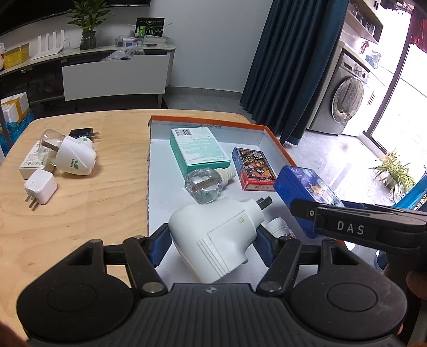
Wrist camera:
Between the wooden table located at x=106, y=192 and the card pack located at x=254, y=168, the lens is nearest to the wooden table.
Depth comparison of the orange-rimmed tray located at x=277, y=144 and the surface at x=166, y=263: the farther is the orange-rimmed tray located at x=277, y=144.
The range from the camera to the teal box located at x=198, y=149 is 296mm.
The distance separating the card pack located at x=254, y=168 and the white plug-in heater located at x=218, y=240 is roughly 213mm.
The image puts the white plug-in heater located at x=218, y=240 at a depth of 116mm.
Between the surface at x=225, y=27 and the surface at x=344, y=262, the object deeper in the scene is the surface at x=225, y=27.
